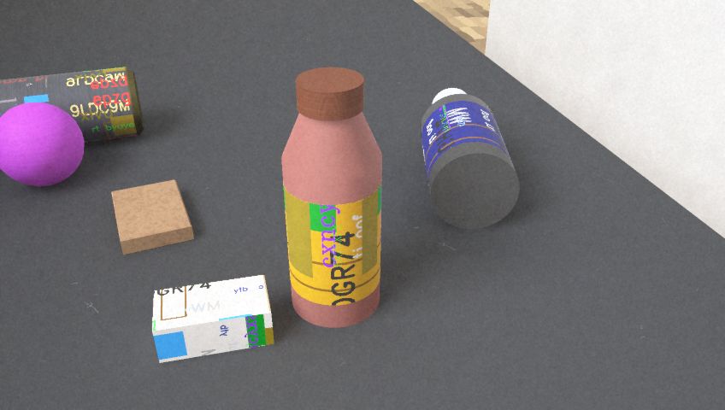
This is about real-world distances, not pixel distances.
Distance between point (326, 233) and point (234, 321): 6.1 centimeters
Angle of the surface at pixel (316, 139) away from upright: 23°
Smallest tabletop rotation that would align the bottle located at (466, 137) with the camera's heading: 0°
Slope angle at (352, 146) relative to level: 67°
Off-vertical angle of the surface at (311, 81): 90°
